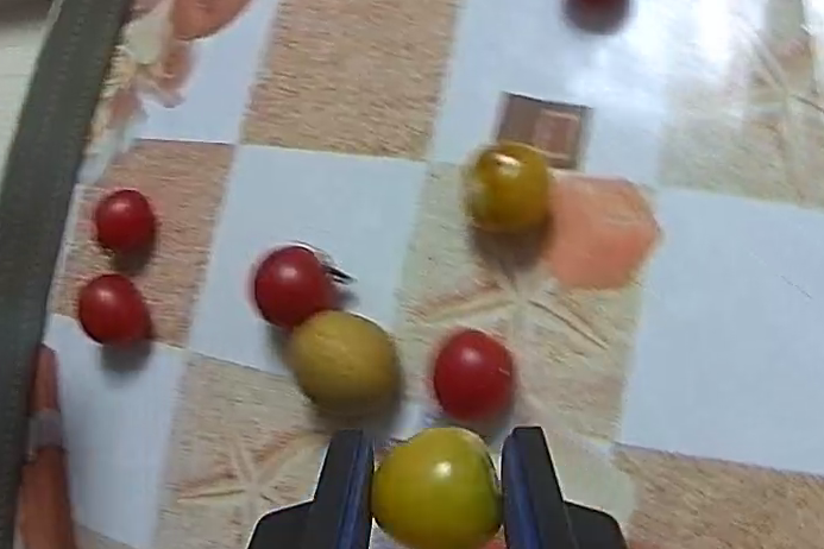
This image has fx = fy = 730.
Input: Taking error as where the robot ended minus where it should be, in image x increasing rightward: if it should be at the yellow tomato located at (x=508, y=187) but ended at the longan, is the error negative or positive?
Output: negative
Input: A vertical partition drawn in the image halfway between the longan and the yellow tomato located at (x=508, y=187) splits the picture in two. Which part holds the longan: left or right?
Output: left
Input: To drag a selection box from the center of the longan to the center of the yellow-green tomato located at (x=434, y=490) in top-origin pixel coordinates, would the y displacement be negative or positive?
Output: positive
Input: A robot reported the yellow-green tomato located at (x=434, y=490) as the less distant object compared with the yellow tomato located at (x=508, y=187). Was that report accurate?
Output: yes
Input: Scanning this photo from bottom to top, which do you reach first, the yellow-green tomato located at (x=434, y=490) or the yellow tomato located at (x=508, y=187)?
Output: the yellow-green tomato
